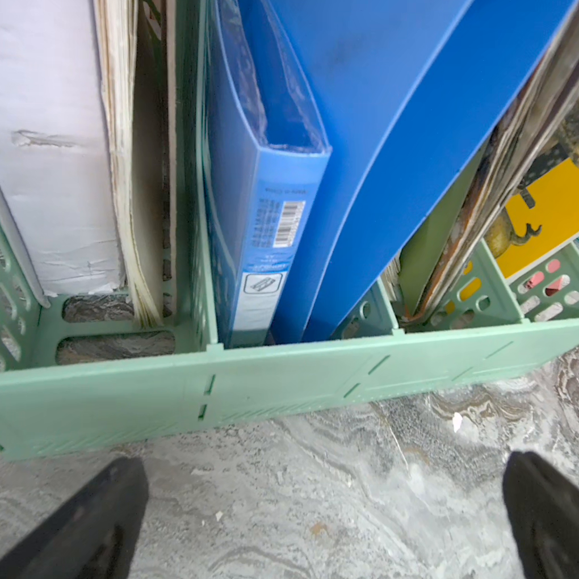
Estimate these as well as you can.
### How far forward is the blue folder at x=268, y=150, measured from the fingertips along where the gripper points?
0.031 metres in the pointing direction.

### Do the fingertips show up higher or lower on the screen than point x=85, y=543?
The fingertips are higher in the camera image.

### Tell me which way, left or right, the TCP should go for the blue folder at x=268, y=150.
It's left for the blue folder at x=268, y=150.

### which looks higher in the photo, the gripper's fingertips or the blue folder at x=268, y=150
The blue folder at x=268, y=150 is higher in the photo.

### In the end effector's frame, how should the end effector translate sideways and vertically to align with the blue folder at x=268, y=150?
It's 0.014 metres to the left and 0.067 metres up in the gripper's frame.

